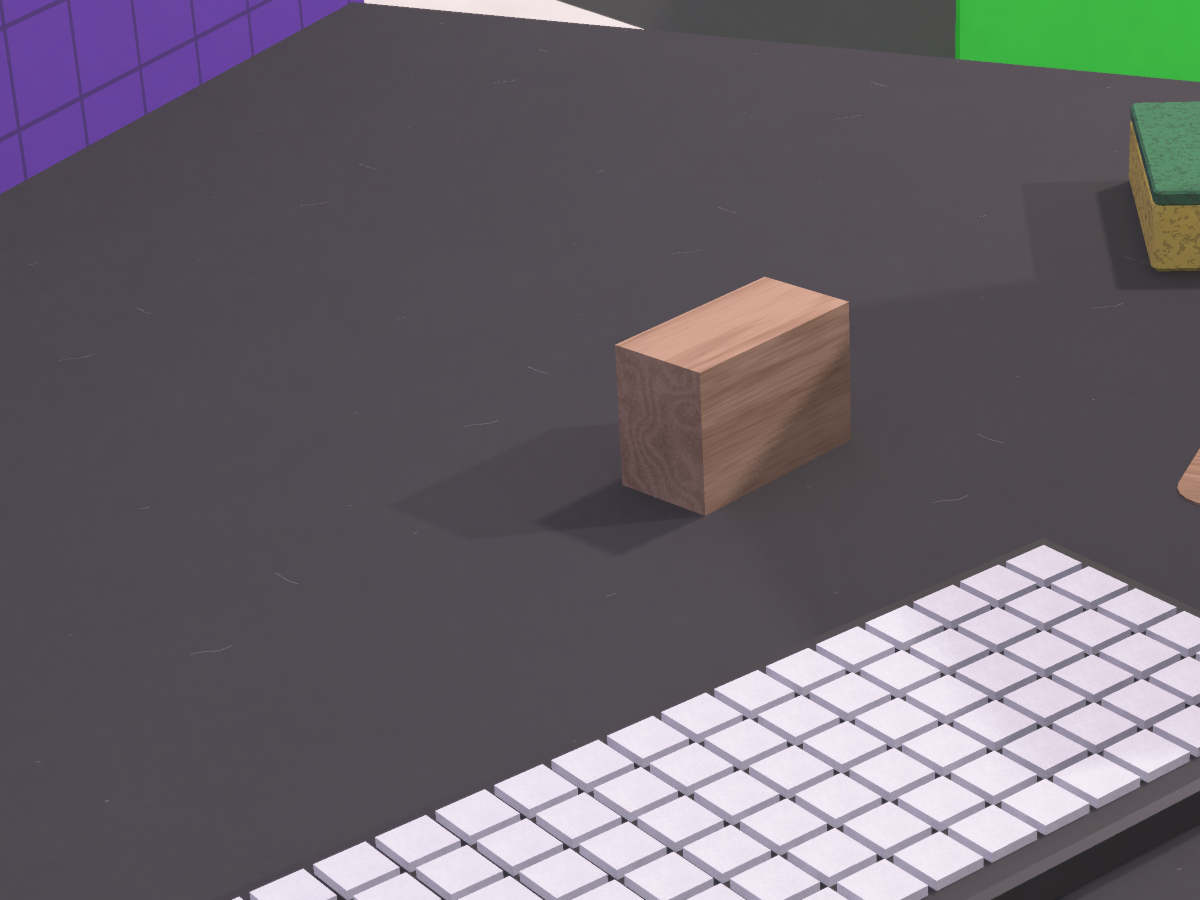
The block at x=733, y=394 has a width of 8.7 cm.
